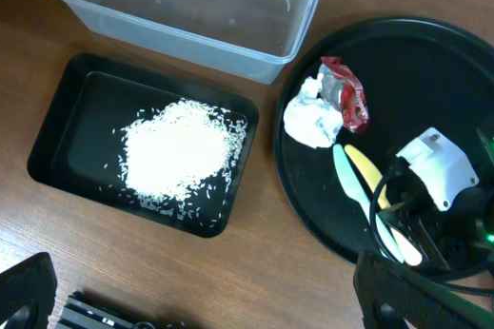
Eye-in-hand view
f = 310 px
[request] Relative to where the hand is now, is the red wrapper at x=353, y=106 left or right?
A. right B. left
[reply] A
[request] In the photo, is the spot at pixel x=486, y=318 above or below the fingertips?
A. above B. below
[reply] B
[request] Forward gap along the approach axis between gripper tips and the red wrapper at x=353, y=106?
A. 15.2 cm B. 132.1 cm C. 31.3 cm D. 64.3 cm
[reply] C
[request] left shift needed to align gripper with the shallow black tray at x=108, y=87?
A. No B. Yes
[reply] B
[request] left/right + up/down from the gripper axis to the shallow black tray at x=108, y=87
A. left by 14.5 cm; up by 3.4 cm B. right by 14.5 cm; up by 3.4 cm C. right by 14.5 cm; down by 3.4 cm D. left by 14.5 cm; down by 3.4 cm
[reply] D
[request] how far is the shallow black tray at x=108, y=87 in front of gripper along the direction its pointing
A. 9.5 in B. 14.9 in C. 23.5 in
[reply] B
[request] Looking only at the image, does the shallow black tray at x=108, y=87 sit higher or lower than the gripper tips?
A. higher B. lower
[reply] A
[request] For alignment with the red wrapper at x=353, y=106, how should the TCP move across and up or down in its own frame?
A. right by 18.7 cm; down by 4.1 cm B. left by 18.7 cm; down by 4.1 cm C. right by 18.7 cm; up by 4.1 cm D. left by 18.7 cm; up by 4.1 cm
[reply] A
